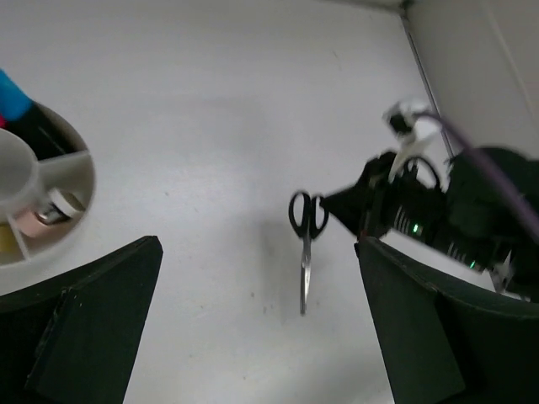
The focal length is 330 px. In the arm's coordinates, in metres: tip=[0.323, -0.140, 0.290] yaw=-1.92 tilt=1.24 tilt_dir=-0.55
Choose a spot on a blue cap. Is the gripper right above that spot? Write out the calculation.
Blue cap: at (15, 103)
Where the gripper would land: (153, 282)
Offset right in the image ≈ -0.136 m
Offset up in the image ≈ 0.128 m
Image right, in the arm's axes = (cos(yaw), sin(yaw)) = (cos(-1.92), sin(-1.92)) = (-0.342, -0.940)
Image up, in the arm's axes = (-sin(yaw), cos(yaw)) = (0.940, -0.342)
Move = offset right * image right + offset up * image up = -0.136 * (-0.342, -0.940) + 0.128 * (0.940, -0.342) = (0.167, 0.084) m
New position = tip + move = (0.323, -0.140) + (0.167, 0.084) = (0.490, -0.056) m
Distance to move = sqrt(0.167^2 + 0.084^2) = 0.187 m
Lined up (within 0.02 m)? 0.187 >= 0.02, so no
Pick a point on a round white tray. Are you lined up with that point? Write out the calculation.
Round white tray: at (27, 178)
Where the gripper would land: (153, 282)
Offset right in the image ≈ -0.118 m
Offset up in the image ≈ 0.068 m
Image right, in the arm's axes = (cos(yaw), sin(yaw)) = (cos(-1.92), sin(-1.92)) = (-0.342, -0.940)
Image up, in the arm's axes = (-sin(yaw), cos(yaw)) = (0.940, -0.342)
Move = offset right * image right + offset up * image up = -0.118 * (-0.342, -0.940) + 0.068 * (0.940, -0.342) = (0.104, 0.088) m
New position = tip + move = (0.323, -0.140) + (0.104, 0.088) = (0.427, -0.052) m
Distance to move = sqrt(0.104^2 + 0.088^2) = 0.136 m
Lined up (within 0.02 m)? 0.136 >= 0.02, so no
